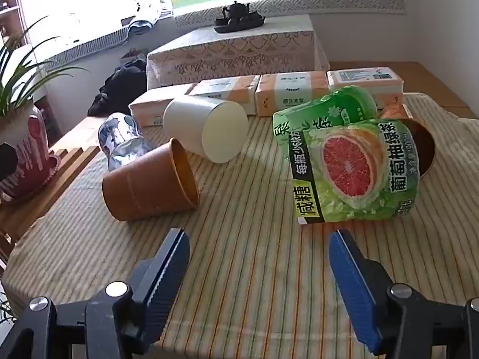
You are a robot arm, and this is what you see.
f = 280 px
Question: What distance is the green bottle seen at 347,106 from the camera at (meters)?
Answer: ~0.312m

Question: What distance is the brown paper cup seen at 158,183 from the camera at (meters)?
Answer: ~0.244m

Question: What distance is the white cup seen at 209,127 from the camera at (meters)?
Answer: ~0.315m

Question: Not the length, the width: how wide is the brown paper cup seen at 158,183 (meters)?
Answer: ~0.058m

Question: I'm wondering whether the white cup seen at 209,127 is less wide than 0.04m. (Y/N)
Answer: N

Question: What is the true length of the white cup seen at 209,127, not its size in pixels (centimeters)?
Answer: ~11.2cm

